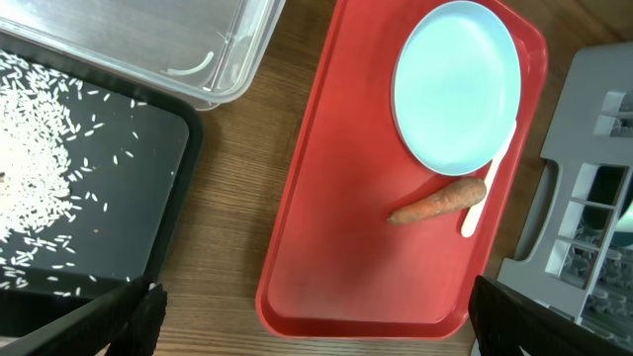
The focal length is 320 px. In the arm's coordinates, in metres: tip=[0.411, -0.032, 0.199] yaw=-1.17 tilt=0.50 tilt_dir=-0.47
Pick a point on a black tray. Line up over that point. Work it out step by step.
Black tray: at (122, 236)
Spot straight below the gripper: (225, 184)
Gap right in the picture ≈ -0.083 m
Gap up in the picture ≈ -0.038 m
Picture right, in the arm's axes = (cos(yaw), sin(yaw)) = (cos(-1.17), sin(-1.17)) = (0.390, -0.921)
Picture up, in the arm's axes = (-sin(yaw), cos(yaw)) = (0.921, 0.390)
Move = gap right × picture right + gap up × picture up = -0.083 × (0.390, -0.921) + (-0.038) × (0.921, 0.390) = (-0.067, 0.062) m
Target = tip + move = (0.411, -0.032) + (-0.067, 0.062) = (0.344, 0.030) m
Length of the move = √((-0.067)² + 0.062²) = 0.091 m
Already lined up (within 0.02 m)? 0.091 ≥ 0.02, so no
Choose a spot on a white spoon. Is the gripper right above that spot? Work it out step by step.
White spoon: at (471, 221)
Spot straight below the gripper: (225, 184)
Gap right in the picture ≈ 0.296 m
Gap up in the picture ≈ -0.062 m
Picture right, in the arm's axes = (cos(yaw), sin(yaw)) = (cos(-1.17), sin(-1.17)) = (0.390, -0.921)
Picture up, in the arm's axes = (-sin(yaw), cos(yaw)) = (0.921, 0.390)
Move = gap right × picture right + gap up × picture up = 0.296 × (0.390, -0.921) + (-0.062) × (0.921, 0.390) = (0.058, -0.297) m
Target = tip + move = (0.411, -0.032) + (0.058, -0.297) = (0.469, -0.329) m
Length of the move = √(0.058² + (-0.297)²) = 0.303 m
Lined up (within 0.02 m)? 0.303 ≥ 0.02, so no
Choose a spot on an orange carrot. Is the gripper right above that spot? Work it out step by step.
Orange carrot: at (462, 193)
Spot straight below the gripper: (225, 184)
Gap right in the picture ≈ 0.252 m
Gap up in the picture ≈ -0.019 m
Picture right, in the arm's axes = (cos(yaw), sin(yaw)) = (cos(-1.17), sin(-1.17)) = (0.390, -0.921)
Picture up, in the arm's axes = (-sin(yaw), cos(yaw)) = (0.921, 0.390)
Move = gap right × picture right + gap up × picture up = 0.252 × (0.390, -0.921) + (-0.019) × (0.921, 0.390) = (0.081, -0.240) m
Target = tip + move = (0.411, -0.032) + (0.081, -0.240) = (0.492, -0.272) m
Length of the move = √(0.081² + (-0.240)²) = 0.253 m
Lined up (within 0.02 m)? 0.253 ≥ 0.02, so no
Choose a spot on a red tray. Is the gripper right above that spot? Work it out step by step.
Red tray: at (366, 278)
Spot straight below the gripper: (225, 184)
Gap right in the picture ≈ 0.150 m
Gap up in the picture ≈ -0.116 m
Picture right, in the arm's axes = (cos(yaw), sin(yaw)) = (cos(-1.17), sin(-1.17)) = (0.390, -0.921)
Picture up, in the arm's axes = (-sin(yaw), cos(yaw)) = (0.921, 0.390)
Move = gap right × picture right + gap up × picture up = 0.150 × (0.390, -0.921) + (-0.116) × (0.921, 0.390) = (-0.048, -0.183) m
Target = tip + move = (0.411, -0.032) + (-0.048, -0.183) = (0.363, -0.215) m
Length of the move = √((-0.048)² + (-0.183)²) = 0.189 m
Lined up (within 0.02 m)? 0.189 ≥ 0.02, so no
